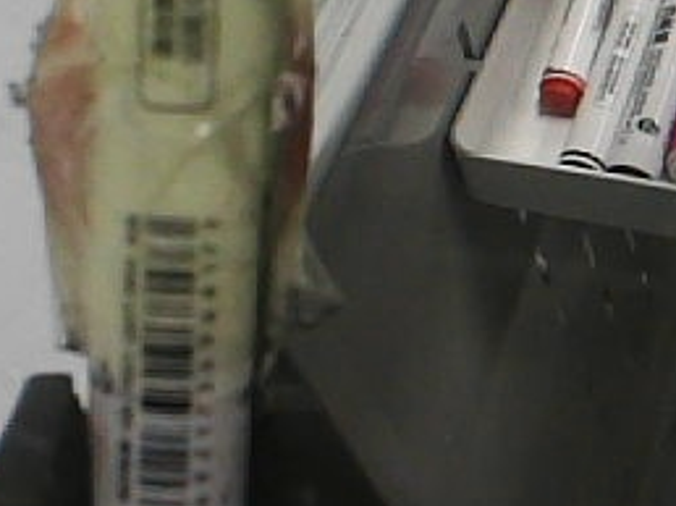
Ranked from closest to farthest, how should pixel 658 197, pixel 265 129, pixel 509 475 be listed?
pixel 265 129
pixel 658 197
pixel 509 475

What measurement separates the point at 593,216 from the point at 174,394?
1.150 feet

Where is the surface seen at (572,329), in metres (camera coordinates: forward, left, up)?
(0.590, -0.101, -0.032)

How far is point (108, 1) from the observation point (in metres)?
0.09

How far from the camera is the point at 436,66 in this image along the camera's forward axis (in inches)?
16.92

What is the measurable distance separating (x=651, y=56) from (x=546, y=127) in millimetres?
42

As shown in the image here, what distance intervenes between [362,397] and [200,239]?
30.7 centimetres

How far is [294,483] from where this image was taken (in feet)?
0.32

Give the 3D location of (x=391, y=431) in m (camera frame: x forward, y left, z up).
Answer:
(0.424, -0.016, -0.056)

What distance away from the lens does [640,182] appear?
419 mm

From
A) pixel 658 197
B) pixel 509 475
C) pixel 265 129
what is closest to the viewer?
pixel 265 129

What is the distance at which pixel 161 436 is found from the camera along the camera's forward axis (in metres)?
0.10

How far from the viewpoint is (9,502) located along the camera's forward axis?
0.296 ft

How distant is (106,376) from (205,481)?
0.01 m

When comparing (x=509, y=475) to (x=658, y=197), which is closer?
(x=658, y=197)

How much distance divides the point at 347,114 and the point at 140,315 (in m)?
0.18

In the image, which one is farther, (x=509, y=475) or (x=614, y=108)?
(x=509, y=475)

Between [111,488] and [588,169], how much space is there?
0.35 meters

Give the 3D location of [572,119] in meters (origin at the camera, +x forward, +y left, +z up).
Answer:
(0.456, -0.080, 0.046)

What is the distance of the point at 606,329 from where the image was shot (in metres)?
0.64

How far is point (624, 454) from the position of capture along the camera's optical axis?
69.3cm

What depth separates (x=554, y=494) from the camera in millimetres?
589
